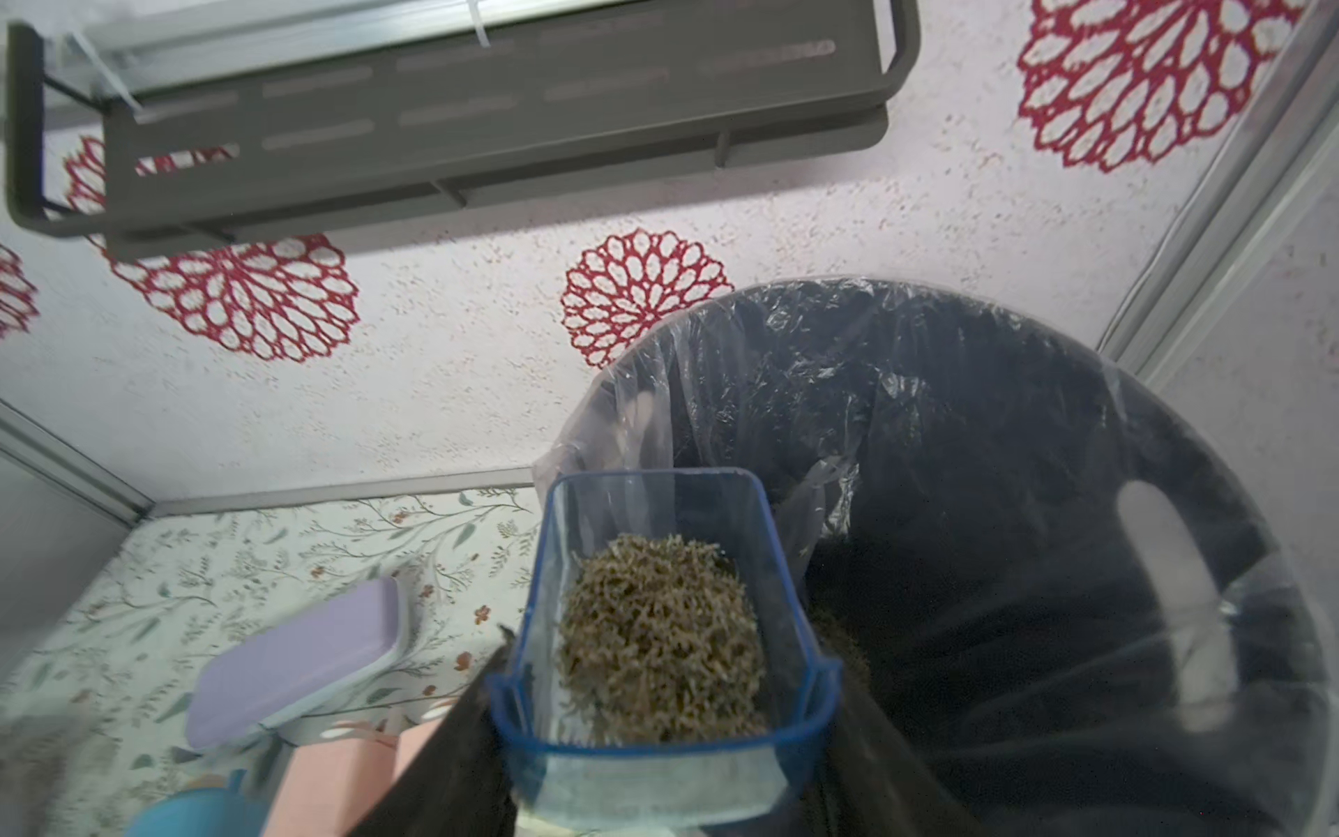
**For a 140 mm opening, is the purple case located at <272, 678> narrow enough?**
Yes

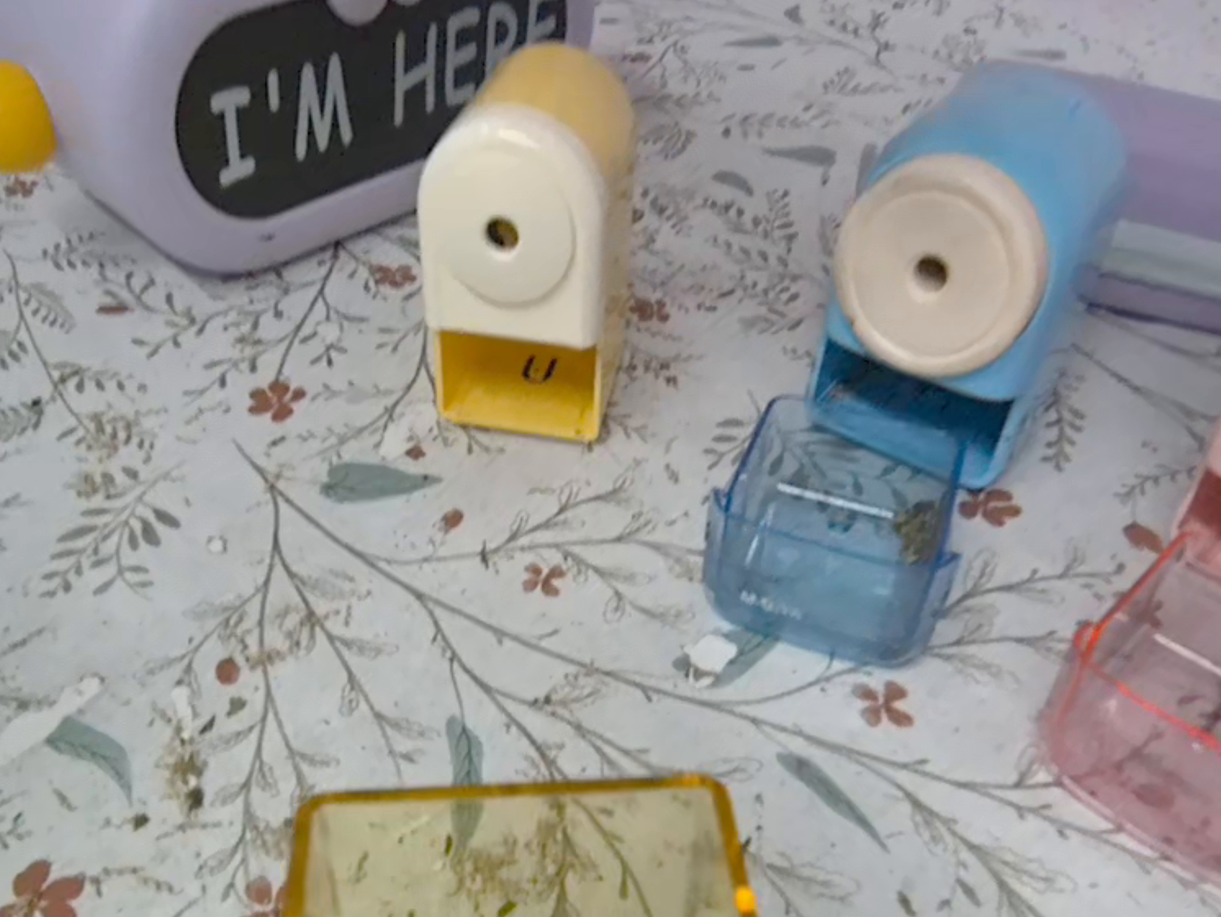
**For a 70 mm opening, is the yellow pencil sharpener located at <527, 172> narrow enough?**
Yes

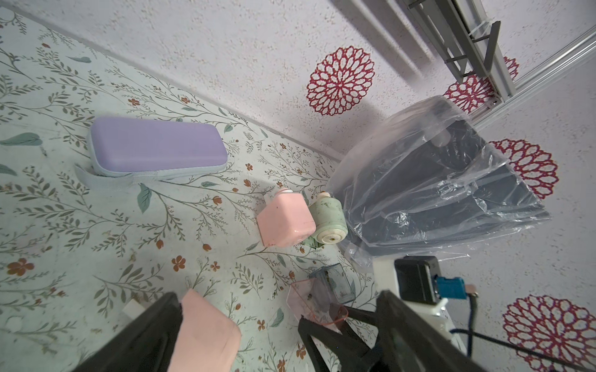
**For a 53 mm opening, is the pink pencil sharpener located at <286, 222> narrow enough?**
No

